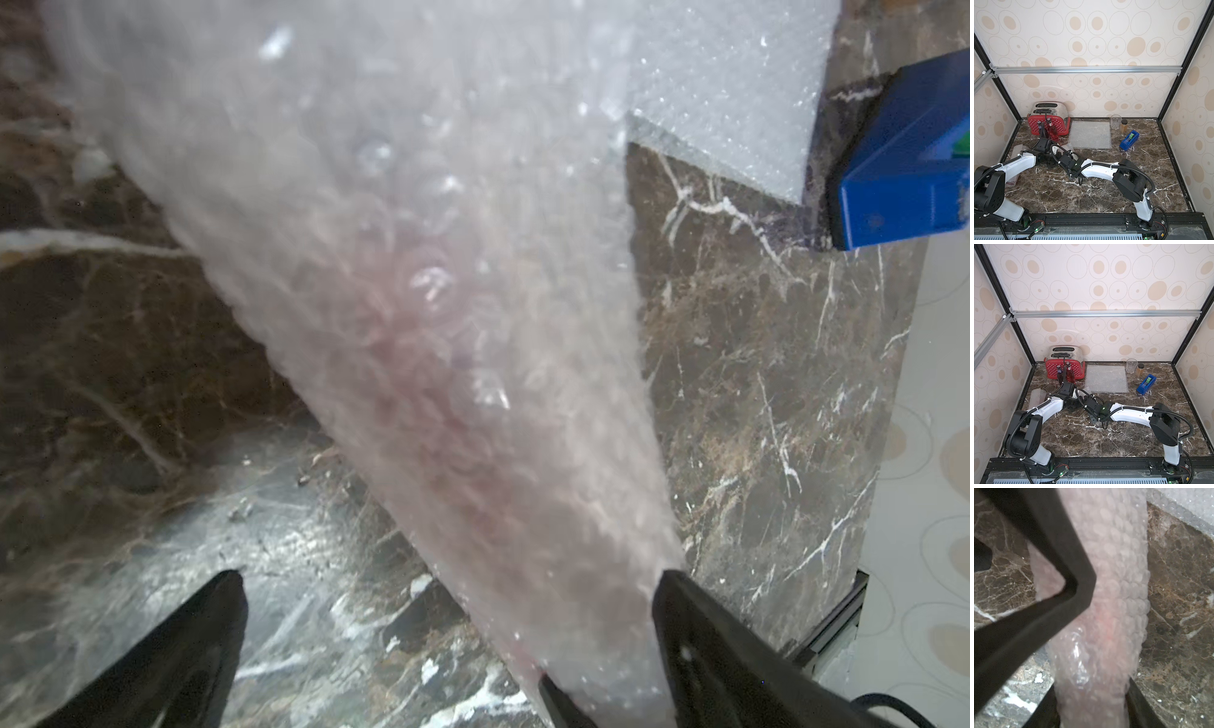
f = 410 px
Q1. Compute the x-y correction (gripper frame, no approach) needed to point the gripper at the blue tape dispenser at (929, 159). I need it in millimetres. Leave out the unit. Positive means right and down.
A1. [325, -80]

Q2. Distance from the jaw tips to the blue tape dispenser at (929, 159) along the approach axis in millimetres? Leave out the unit.
A2. 240

